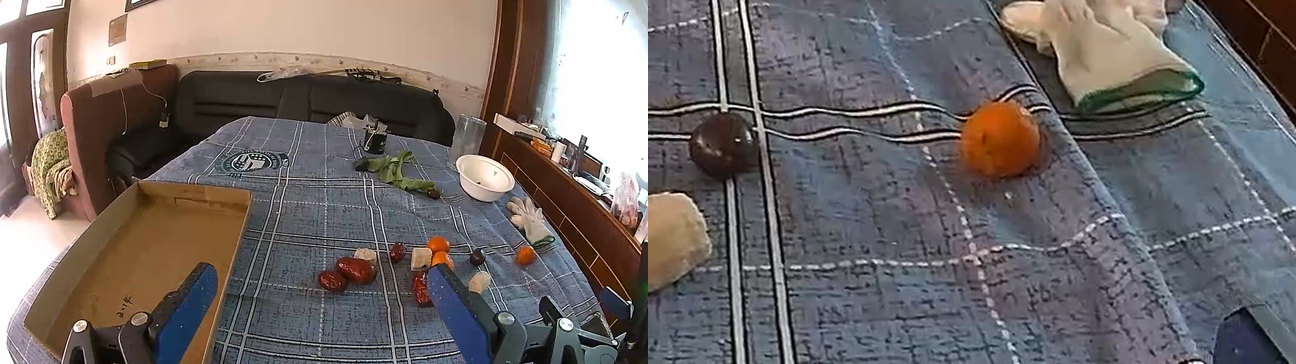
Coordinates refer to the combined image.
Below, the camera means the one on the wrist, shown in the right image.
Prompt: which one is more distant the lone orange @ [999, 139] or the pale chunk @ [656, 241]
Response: The lone orange is farther.

